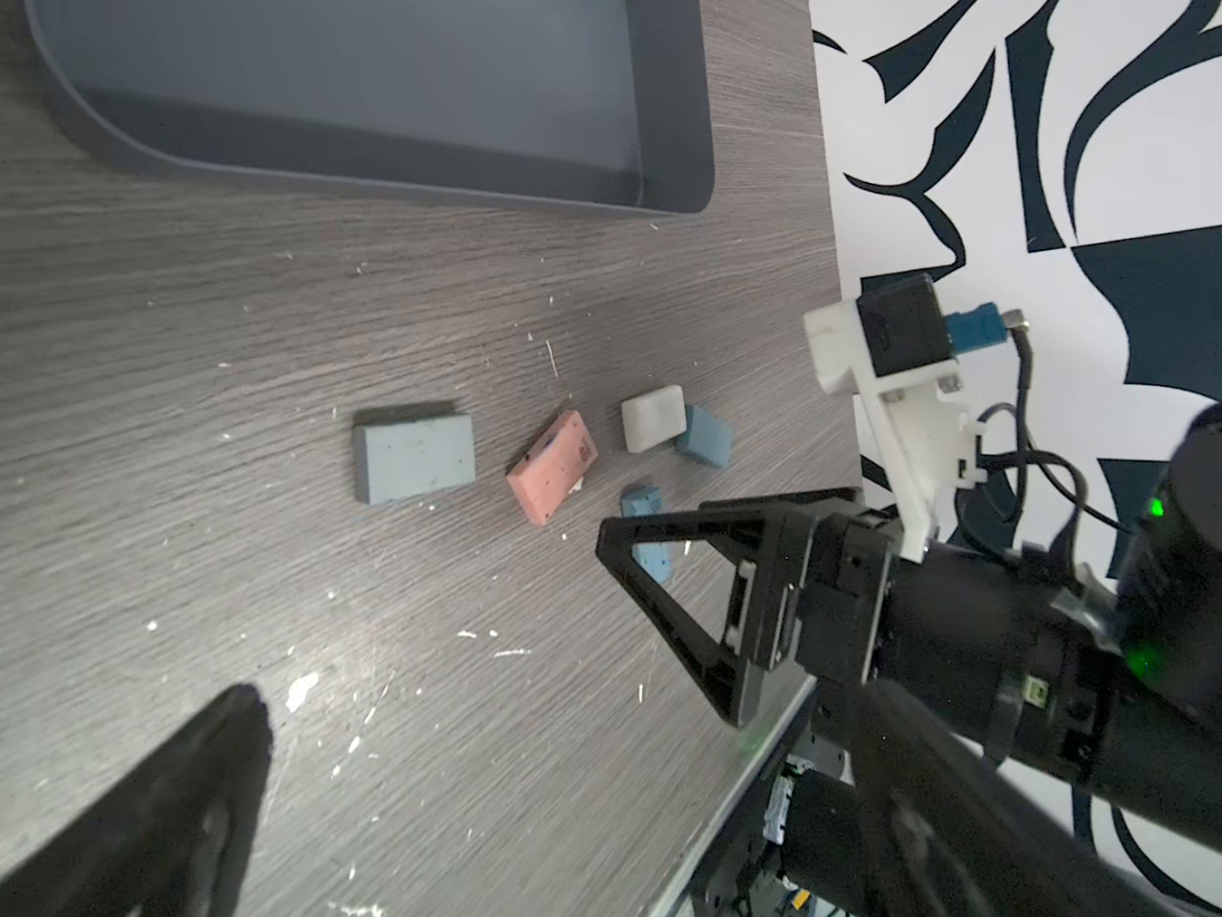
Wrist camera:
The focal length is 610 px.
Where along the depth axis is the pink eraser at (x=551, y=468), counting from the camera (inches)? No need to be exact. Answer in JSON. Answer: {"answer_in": 10}
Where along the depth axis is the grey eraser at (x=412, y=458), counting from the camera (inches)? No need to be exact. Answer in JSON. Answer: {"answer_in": 8}
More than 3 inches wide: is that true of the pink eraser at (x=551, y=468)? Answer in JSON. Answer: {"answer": false}
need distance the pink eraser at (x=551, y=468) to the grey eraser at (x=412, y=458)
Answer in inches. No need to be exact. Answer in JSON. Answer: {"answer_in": 3}
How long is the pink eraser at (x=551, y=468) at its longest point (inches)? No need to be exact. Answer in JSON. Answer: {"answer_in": 2}
